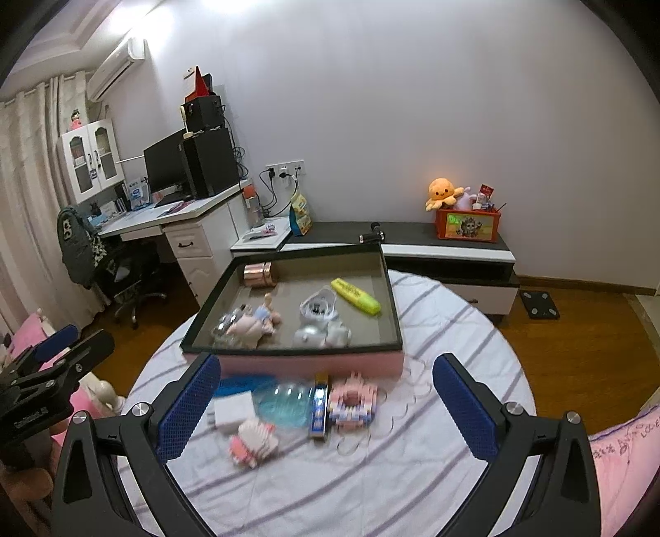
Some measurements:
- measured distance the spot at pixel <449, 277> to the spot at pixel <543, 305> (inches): 30.3
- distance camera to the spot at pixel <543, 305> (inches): 44.0
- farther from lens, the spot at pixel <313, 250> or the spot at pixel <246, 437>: spot at pixel <313, 250>
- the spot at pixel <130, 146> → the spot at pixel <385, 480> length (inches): 102.2
